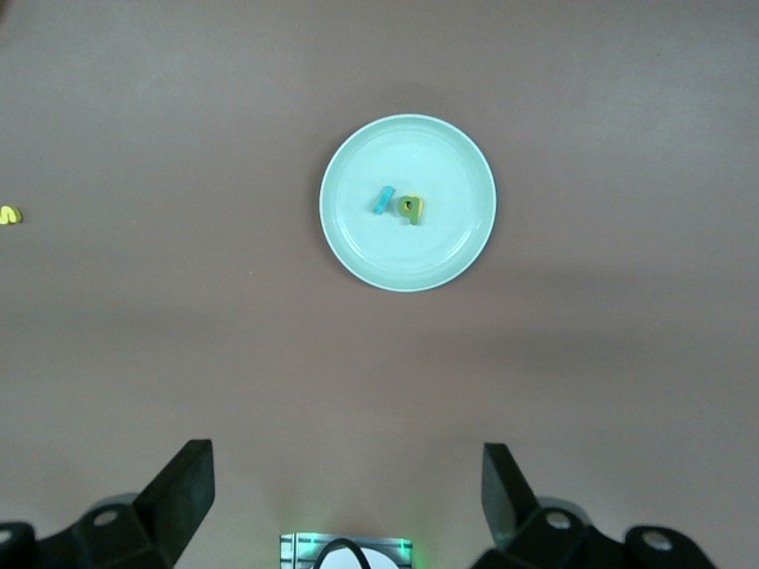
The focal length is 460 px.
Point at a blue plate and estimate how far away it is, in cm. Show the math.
Position in the image: (418, 154)
Endpoints: (407, 115), (407, 291)
Size in pixels = 291 − 115 = 176 px
Real size ≈ 19.9 cm
Depth = focal length × real size ÷ size in pixels = 460 × 19.9 ÷ 176 = 52.0 cm
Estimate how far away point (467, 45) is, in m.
0.492
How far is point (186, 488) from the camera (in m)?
0.129
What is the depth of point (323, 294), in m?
0.570
